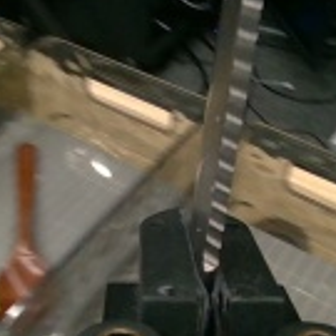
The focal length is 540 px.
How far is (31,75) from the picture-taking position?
45.1 cm

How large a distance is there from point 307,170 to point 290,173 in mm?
12

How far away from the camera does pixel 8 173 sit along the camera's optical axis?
1.396ft

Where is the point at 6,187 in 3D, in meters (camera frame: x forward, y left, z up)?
(0.414, 0.126, -0.016)

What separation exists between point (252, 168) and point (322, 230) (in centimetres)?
6.5

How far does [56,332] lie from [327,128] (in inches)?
53.92

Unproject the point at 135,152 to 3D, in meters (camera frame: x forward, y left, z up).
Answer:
(0.444, 0.027, 0.012)

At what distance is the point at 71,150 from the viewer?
0.45m

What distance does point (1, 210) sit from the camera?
0.40 m

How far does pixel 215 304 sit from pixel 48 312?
229 millimetres

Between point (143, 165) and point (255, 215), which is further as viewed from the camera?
point (143, 165)

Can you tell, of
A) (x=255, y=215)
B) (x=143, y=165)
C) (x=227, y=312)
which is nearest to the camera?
(x=227, y=312)

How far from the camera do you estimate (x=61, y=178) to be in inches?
16.74

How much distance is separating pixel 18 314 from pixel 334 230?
8.88 inches

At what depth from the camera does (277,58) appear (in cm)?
179.4

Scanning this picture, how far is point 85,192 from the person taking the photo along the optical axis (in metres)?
0.41

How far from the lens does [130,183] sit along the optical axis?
0.42 m

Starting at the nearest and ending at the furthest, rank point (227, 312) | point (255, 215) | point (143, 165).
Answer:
point (227, 312), point (255, 215), point (143, 165)

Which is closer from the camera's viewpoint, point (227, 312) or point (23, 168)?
point (227, 312)

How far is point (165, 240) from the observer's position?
3.60 inches

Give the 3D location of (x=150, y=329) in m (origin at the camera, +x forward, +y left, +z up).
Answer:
(0.068, 0.002, -0.021)

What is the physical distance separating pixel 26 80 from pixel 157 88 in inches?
4.66
